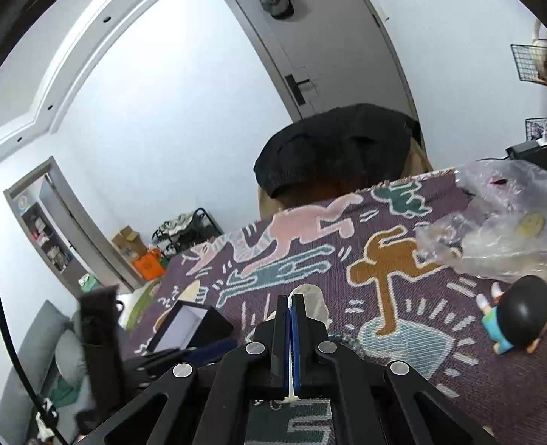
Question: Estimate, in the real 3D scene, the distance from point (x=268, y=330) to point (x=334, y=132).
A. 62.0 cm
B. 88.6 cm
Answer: A. 62.0 cm

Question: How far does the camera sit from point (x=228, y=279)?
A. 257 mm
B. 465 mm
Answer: B. 465 mm

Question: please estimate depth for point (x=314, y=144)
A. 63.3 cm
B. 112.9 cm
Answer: A. 63.3 cm

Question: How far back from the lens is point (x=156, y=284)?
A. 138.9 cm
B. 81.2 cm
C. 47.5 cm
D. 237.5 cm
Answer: D. 237.5 cm

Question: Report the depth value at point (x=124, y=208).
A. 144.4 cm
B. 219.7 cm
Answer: B. 219.7 cm

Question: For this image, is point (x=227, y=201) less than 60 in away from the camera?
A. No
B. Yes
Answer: A. No

